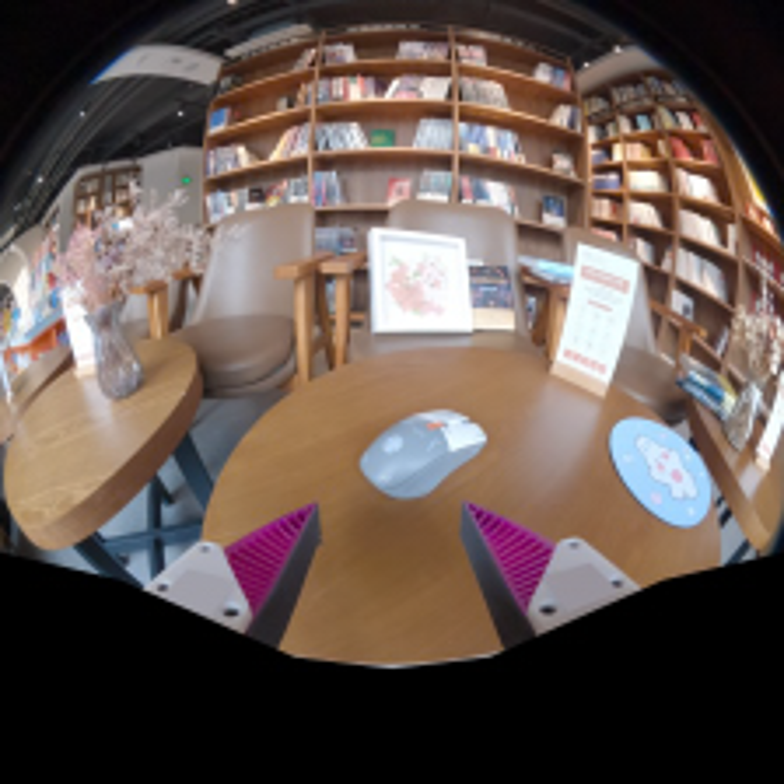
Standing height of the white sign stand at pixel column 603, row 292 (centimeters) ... 20
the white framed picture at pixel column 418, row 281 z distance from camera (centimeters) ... 80
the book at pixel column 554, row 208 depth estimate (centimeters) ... 152
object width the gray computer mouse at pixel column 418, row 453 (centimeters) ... 7
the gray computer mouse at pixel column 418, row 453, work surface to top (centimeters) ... 4
